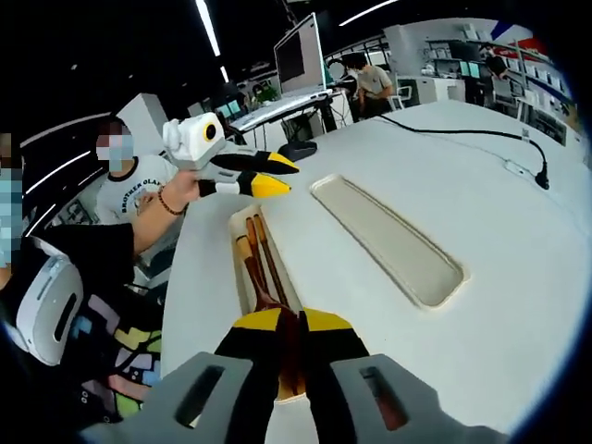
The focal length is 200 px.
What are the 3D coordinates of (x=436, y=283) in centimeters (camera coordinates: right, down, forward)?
(11.7, 5.1, 12.3)

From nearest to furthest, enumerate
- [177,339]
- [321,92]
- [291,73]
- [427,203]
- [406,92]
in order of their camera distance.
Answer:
[177,339], [427,203], [321,92], [291,73], [406,92]

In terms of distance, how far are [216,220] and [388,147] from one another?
0.353 meters

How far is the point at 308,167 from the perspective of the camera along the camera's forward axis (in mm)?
363

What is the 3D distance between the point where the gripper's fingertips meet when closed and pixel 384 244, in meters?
0.096

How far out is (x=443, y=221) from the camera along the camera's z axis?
163 mm

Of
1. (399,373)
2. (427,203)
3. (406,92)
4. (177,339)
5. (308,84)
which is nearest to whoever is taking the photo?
(399,373)

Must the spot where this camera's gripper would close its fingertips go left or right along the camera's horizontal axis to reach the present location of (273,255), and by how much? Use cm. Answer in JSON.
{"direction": "left", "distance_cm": 3.4}

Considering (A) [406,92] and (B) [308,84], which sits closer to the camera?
(B) [308,84]

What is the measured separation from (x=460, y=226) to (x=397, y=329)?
129 millimetres

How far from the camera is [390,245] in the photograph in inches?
6.72

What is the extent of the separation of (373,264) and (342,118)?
1.899m

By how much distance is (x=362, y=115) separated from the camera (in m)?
1.804

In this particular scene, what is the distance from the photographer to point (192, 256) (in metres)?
0.269

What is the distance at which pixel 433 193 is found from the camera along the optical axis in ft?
0.648

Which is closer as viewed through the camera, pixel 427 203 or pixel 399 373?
pixel 399 373

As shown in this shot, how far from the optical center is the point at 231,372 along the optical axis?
0.047 m

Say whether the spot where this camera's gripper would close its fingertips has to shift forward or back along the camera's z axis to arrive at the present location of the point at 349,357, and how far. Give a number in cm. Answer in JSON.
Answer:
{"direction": "back", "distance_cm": 6.8}

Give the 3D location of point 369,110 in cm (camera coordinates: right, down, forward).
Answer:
(82.1, -120.1, 174.8)

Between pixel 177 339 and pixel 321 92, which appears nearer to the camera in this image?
pixel 177 339

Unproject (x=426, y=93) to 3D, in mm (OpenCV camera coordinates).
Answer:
(1882, -1804, 1818)

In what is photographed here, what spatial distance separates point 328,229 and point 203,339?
18.1cm

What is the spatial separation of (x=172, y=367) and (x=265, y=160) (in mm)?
291

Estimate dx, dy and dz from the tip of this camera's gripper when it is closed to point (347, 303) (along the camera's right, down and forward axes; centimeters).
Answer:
(3.2, 1.1, 1.7)

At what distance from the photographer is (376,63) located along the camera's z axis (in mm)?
3384

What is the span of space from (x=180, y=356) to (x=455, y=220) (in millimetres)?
324

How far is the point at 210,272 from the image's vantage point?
230 mm
